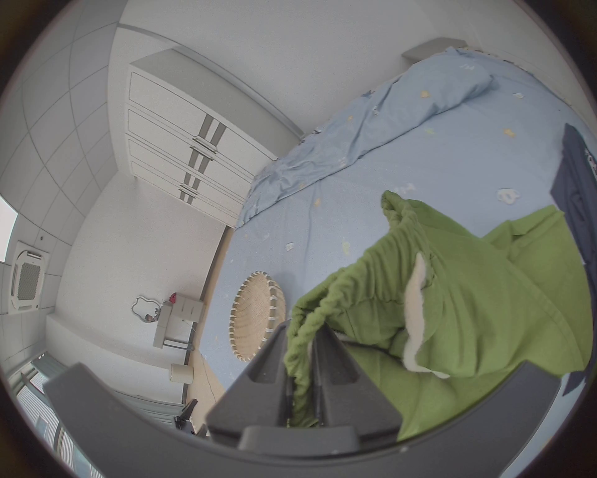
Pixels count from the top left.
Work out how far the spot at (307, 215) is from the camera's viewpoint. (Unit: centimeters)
58.9 centimeters

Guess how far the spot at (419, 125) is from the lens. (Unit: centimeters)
35.5 centimeters

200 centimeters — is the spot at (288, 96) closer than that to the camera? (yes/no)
yes

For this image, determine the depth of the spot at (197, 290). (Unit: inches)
111.1 inches

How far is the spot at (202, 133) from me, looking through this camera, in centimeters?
104.0 centimeters

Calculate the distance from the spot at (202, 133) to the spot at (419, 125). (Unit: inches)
56.1 inches

